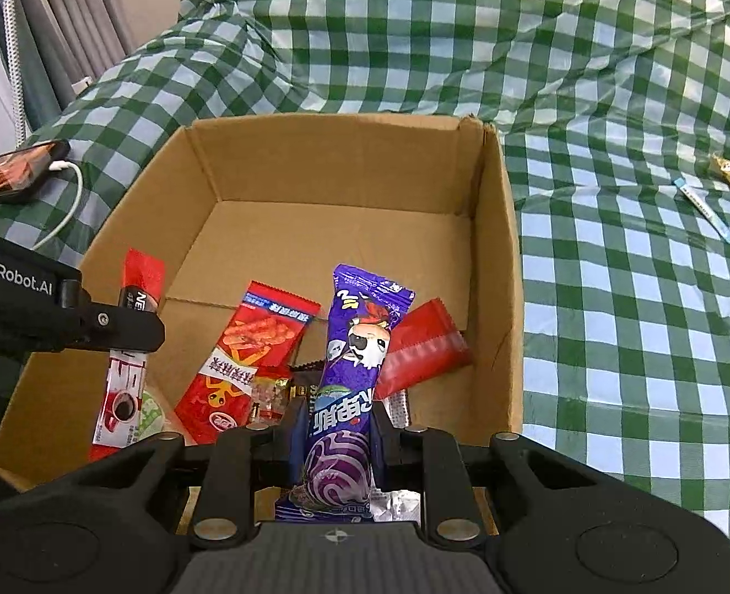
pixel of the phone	<14, 172>
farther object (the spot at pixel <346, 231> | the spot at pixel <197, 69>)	the spot at pixel <197, 69>
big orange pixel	big orange not found
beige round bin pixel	beige round bin not visible
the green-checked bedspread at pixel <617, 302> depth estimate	330 mm
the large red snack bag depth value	288 mm
